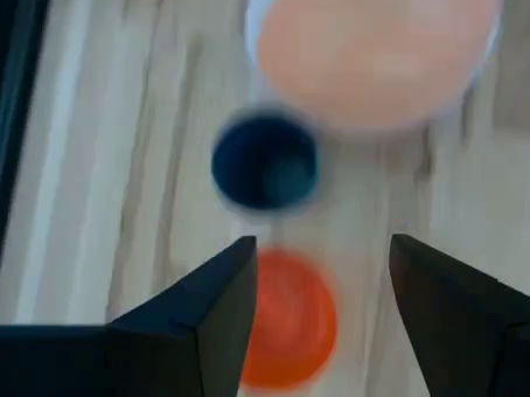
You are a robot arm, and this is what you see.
> Please tell me the depth of the small dark blue bowl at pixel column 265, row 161 as seen from the camera. Measure in centimetres. Return JSON.
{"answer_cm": 32.9}
> Is the small dark blue bowl leftwards compared to the claw? Return JSON.
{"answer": true}
